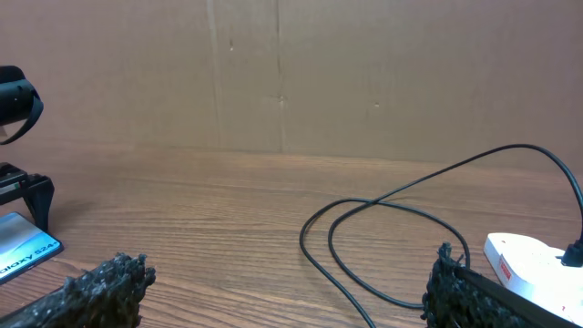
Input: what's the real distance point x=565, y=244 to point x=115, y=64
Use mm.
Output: 865 millimetres
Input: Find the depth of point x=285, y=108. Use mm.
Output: 621 millimetres
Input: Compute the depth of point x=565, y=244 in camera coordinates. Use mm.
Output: 366 millimetres
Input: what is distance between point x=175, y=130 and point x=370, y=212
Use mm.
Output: 493 millimetres
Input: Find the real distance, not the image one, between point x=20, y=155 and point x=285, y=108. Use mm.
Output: 651 millimetres
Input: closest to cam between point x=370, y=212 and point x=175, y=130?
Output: point x=370, y=212
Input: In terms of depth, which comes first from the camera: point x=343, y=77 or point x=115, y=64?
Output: point x=343, y=77
